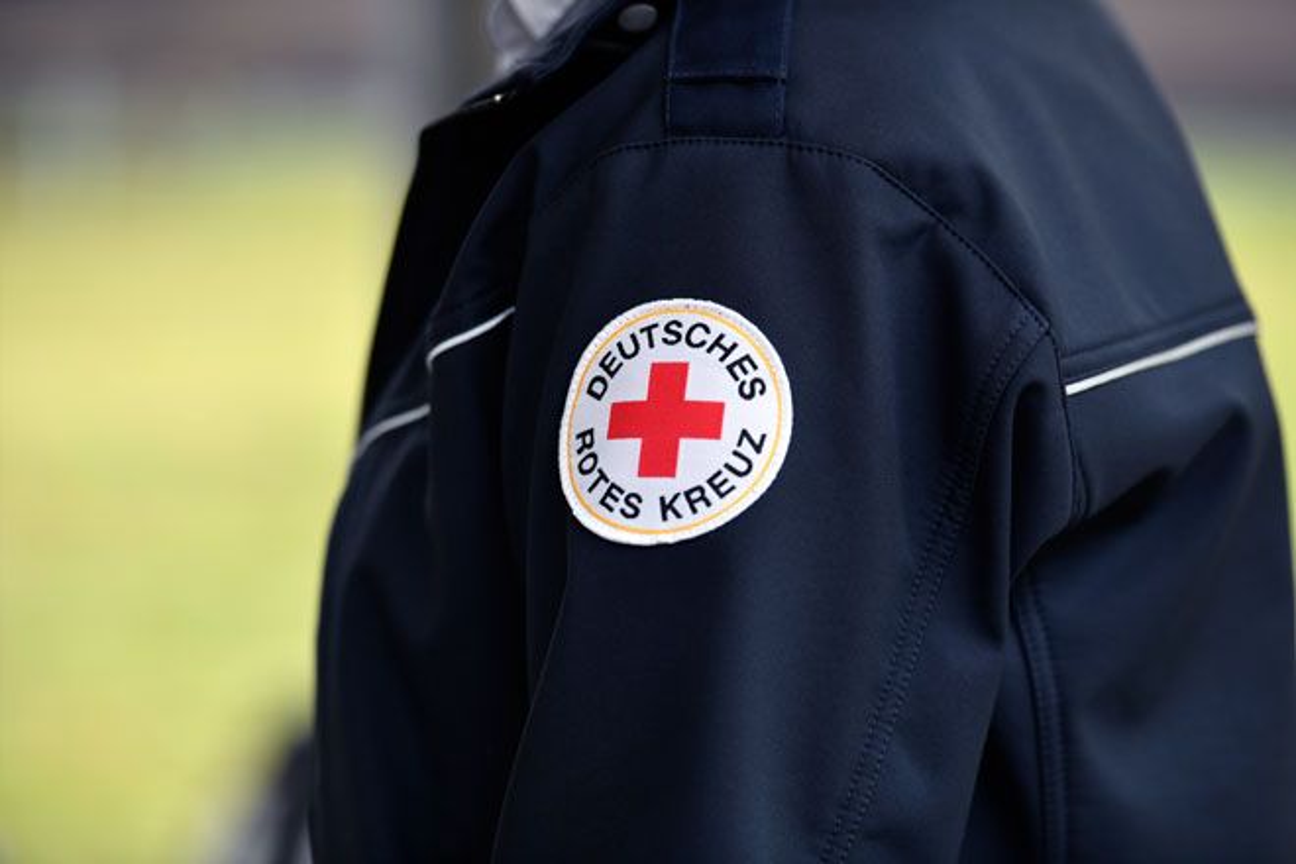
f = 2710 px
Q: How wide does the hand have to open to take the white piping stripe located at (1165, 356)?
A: approximately 4 millimetres
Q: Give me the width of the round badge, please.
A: approximately 78 millimetres
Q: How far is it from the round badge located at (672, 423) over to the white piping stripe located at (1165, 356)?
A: approximately 184 millimetres
